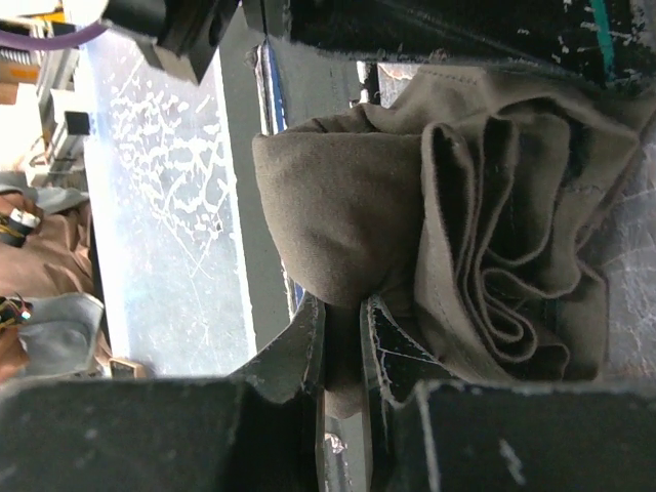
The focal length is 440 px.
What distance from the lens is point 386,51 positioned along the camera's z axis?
9.2 cm

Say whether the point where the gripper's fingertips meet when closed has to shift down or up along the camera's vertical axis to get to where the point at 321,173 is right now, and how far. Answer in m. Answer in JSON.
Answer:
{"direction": "up", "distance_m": 0.037}

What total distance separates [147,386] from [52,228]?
3.510ft

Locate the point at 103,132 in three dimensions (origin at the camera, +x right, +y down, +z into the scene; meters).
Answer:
(-0.257, -0.130, 0.520)

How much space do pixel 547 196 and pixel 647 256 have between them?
27 mm

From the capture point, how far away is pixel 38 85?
722 mm

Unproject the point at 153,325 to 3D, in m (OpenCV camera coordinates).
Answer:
(-0.173, 0.079, 0.448)

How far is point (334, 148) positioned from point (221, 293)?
0.20 m

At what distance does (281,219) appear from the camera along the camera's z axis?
0.13 m

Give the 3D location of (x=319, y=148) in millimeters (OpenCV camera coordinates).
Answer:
(-2, -27, 123)

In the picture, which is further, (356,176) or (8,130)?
(8,130)

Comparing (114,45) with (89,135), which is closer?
(114,45)

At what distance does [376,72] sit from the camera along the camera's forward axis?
167 mm

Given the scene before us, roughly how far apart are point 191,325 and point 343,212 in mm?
274

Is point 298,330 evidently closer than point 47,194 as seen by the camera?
Yes

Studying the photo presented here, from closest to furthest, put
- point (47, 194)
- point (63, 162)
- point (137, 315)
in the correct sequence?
point (137, 315) → point (63, 162) → point (47, 194)

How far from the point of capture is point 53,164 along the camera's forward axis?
28.26 inches

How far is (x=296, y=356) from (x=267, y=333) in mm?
170

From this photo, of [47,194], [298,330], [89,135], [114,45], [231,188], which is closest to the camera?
[298,330]

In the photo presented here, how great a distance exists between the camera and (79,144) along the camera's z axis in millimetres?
611

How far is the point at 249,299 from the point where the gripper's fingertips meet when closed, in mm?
129

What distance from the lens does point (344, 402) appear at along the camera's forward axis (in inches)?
5.08

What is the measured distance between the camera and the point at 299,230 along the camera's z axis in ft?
0.41

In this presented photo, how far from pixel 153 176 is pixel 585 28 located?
0.37 meters

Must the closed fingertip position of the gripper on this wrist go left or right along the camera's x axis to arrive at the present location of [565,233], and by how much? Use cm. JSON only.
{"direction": "right", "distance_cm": 5.2}

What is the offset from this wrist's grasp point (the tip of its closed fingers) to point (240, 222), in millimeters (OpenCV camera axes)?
(-58, -31, 114)

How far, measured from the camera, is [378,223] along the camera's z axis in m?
0.12
